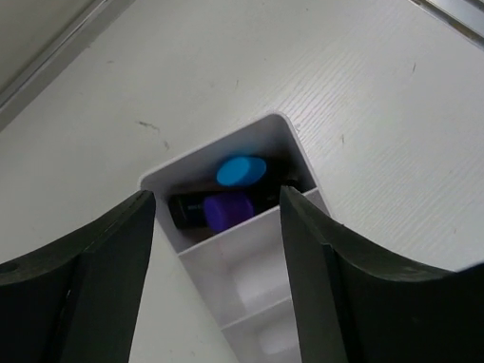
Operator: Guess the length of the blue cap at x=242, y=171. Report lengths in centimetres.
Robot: Probably 3.2 cm.
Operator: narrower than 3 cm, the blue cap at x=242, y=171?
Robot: Yes.
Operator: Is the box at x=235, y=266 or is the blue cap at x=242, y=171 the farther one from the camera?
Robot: The farther one is the box.
